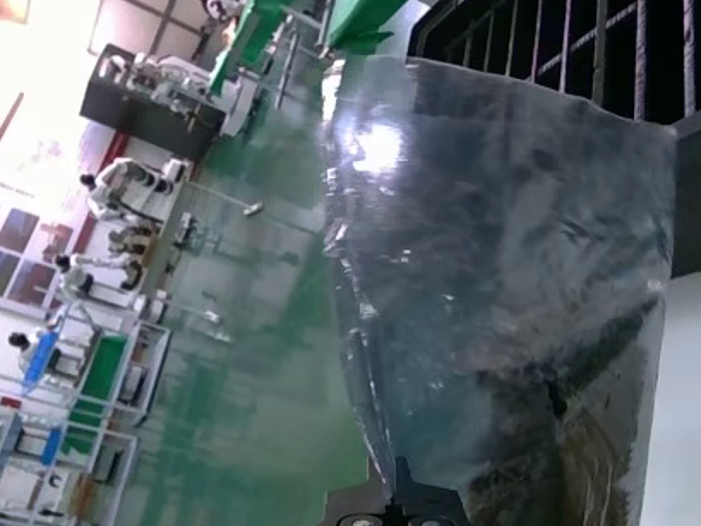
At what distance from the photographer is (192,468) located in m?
4.606

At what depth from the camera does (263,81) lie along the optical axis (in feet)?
20.203

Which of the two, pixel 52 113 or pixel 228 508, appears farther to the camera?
pixel 52 113

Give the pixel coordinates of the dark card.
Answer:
(559, 425)

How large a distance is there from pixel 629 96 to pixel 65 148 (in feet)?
26.992

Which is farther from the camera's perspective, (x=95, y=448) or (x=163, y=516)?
(x=95, y=448)

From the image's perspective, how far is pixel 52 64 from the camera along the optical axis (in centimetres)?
800.0

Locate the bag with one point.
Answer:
(504, 271)

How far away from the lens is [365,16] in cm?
185.7

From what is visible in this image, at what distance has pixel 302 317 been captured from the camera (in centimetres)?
372.1

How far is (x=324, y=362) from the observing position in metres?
3.233

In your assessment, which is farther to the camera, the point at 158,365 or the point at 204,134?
the point at 204,134

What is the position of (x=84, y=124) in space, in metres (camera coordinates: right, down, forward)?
(-3.156, -1.652, 7.956)

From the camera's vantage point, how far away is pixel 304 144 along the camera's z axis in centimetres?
494.8

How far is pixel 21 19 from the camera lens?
323.51 inches

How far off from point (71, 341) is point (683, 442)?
21.826 ft

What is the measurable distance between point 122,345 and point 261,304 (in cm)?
254.9

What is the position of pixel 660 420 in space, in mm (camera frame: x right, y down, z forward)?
(228, 116, 492)

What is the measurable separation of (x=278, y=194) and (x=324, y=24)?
1600 millimetres
